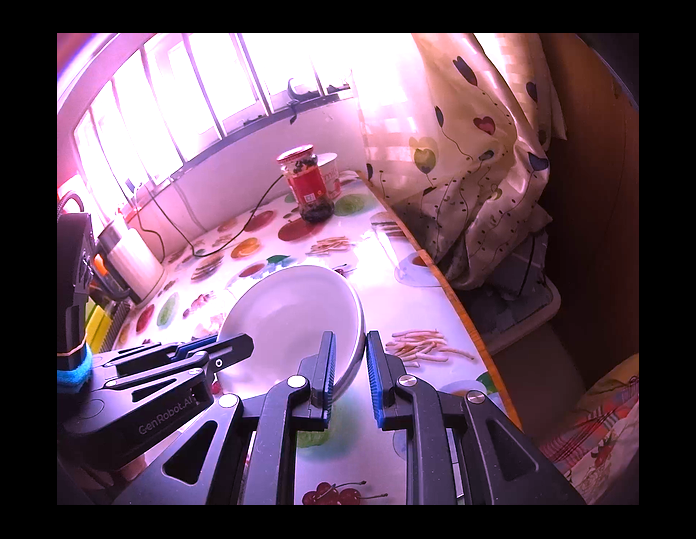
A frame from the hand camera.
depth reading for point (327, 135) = 19.0 inches
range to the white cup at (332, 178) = 16.3 inches
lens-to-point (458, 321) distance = 7.5 inches
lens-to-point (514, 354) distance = 18.5 inches
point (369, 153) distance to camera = 17.6 inches
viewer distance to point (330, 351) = 4.0 inches
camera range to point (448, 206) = 15.3 inches
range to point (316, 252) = 12.9 inches
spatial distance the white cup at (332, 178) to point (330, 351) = 15.5 inches
